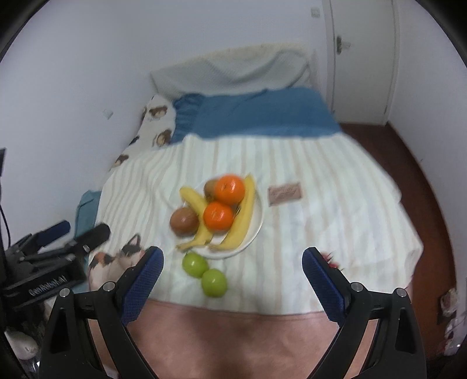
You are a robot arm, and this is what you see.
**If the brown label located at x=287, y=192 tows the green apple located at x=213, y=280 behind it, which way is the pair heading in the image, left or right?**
right

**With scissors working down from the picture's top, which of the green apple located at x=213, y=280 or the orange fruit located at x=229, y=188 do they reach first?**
the orange fruit

